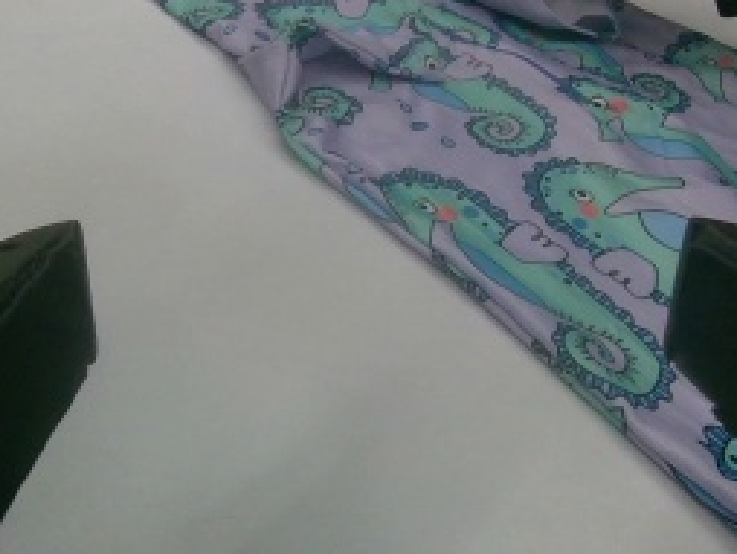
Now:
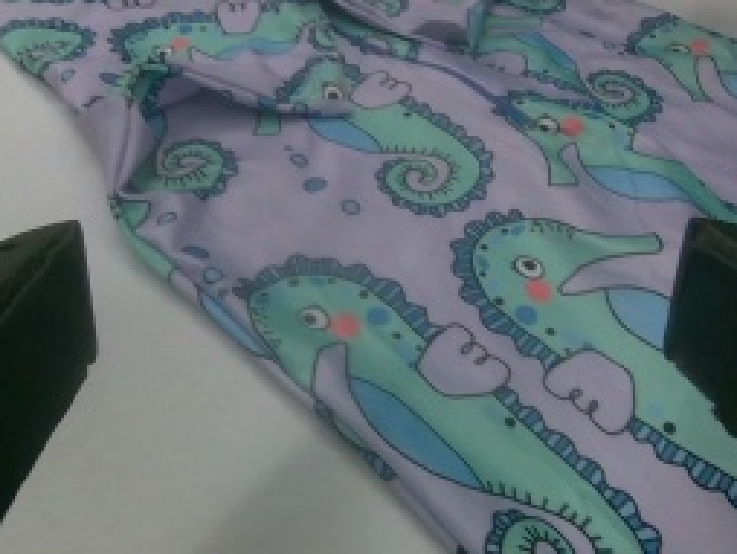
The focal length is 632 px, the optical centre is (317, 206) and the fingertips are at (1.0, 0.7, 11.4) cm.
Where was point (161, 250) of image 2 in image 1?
[313, 151]
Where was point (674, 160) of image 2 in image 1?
[697, 135]
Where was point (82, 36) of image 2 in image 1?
[234, 5]
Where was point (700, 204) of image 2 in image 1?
[716, 165]
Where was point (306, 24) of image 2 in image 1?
[407, 15]
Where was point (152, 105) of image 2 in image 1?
[297, 56]
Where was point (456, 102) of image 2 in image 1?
[528, 81]
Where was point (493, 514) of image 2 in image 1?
[557, 323]
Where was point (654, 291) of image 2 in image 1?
[676, 213]
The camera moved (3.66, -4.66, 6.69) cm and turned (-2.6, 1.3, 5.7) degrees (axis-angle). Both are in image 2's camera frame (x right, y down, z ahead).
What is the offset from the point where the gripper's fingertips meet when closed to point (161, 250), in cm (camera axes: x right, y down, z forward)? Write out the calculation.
Same point in image 1: (313, 151)
Lens distortion: small
Without the rotation = (313, 151) rotated by (2.6, -1.3, -5.7) degrees = (292, 123)
Parallax in x = 292 - 161 = 131 px
Pixels from centre = 292 - 317 = -25 px
Depth = (focal length * move right - pixels from centre * move ahead) / parallax = (632 * 3.66 - (-25) * 6.69) / 131 = (2313.12 - (-167.25)) / 131 = 2480.37 / 131 = 18.9 cm
Right of the camera = (x - centre x) * depth / focal length = (161 - 317) * 18.9 / 632 = -4.7 cm
Down from the camera = (y - centre y) * depth / focal length = (250 - 206) * 18.9 / 632 = 1.3 cm
Offset = (right, down, depth) - fingertips = (-4.7, 1.3, 18.9) - (1.0, 0.7, 11.4) = (-5.7, 0.6, 7.5) cm
Between the fingers? no
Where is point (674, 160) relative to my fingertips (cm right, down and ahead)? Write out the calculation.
Same point in image 1: (697, 135)
Lens distortion: small
Without the rotation = (697, 135) rotated by (2.6, -1.3, -5.7) degrees = (670, 70)
Parallax in y = 70 - 160 = -90 px
Pixels from centre = 70 - 206 = -136 px
Depth = (focal length * move down - pixels from centre * move ahead) / parallax = (632 * (-4.66) - (-136) * 6.69) / (-90) = (-2945.12 - (-909.84)) / (-90) = -2035.28 / (-90) = 22.6 cm
Right of the camera = (x - centre x) * depth / focal length = (674 - 317) * 22.6 / 632 = 12.8 cm
Down from the camera = (y - centre y) * depth / focal length = (160 - 206) * 22.6 / 632 = -1.6 cm
Offset = (right, down, depth) - fingertips = (12.8, -1.6, 22.6) - (1.0, 0.7, 11.4) = (11.8, -2.3, 11.2) cm
Between the fingers? no
